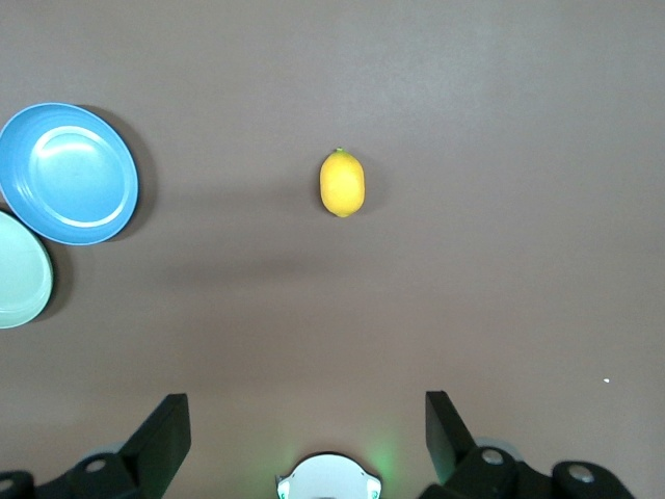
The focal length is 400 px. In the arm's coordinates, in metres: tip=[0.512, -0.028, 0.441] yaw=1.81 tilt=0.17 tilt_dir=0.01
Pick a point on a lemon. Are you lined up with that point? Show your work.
Lemon: pixel (343, 177)
Where the gripper would land: (335, 213)
Gap right in the image ≈ 0.011 m
Gap up in the image ≈ 0.050 m
Image right, in the arm's axes = (cos(yaw), sin(yaw)) = (cos(1.81), sin(1.81)) = (-0.237, 0.972)
Image up, in the arm's axes = (-sin(yaw), cos(yaw)) = (-0.972, -0.237)
Move = gap right × image right + gap up × image up = 0.011 × (-0.237, 0.972) + 0.050 × (-0.972, -0.237) = (-0.051, -0.001) m
Goal = tip + move = (0.512, -0.028) + (-0.051, -0.001) = (0.461, -0.029) m
Distance to move = √((-0.051)² + (-0.001)²) = 0.051 m
Lined up (within 0.02 m)? 0.051 ≥ 0.02, so no
